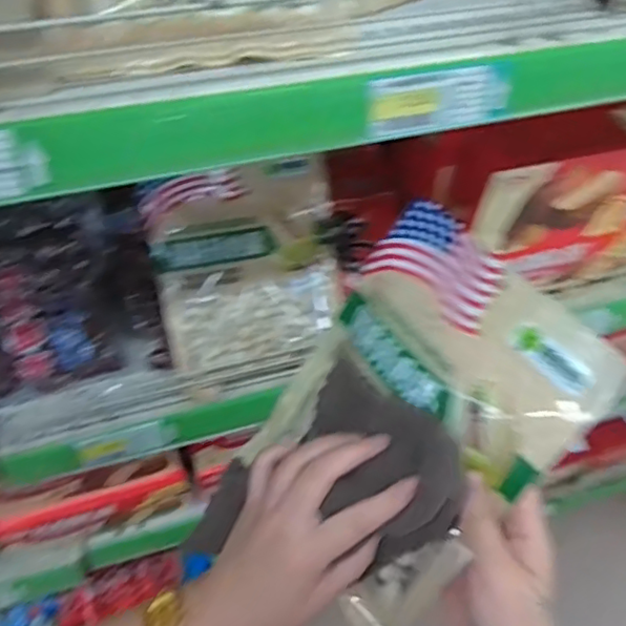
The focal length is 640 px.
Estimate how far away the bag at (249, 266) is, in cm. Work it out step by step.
Endpoints: (232, 166), (264, 369)
True span ~ 20.5 cm
Span in the image = sqrt((264 - 232)**2 + (369 - 166)**2) = 206 px
Distance = focal length * true span / span in the image = 640 * 20.5 / 206 = 63.7 cm
